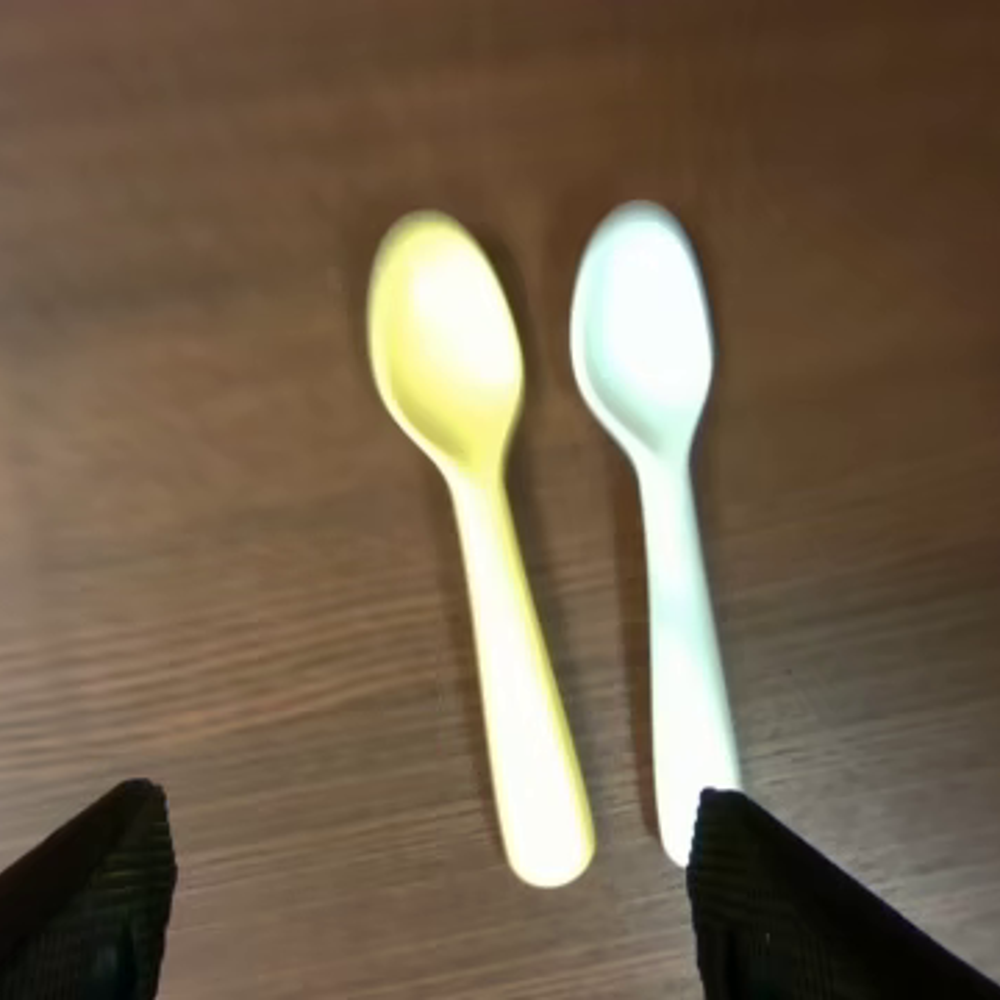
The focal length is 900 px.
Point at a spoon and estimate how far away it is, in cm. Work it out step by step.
Location: (445, 351)
Endpoints: (417, 216), (551, 886)
Size in the image = √((551 - 417)² + (886 - 216)²) = 683 px
Real size ≈ 16.4 cm
Distance from the camera = focal length · real size / size in the image = 900 · 16.4 / 683 = 21.6 cm
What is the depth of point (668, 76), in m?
0.215
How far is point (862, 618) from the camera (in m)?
0.231
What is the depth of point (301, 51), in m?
0.206
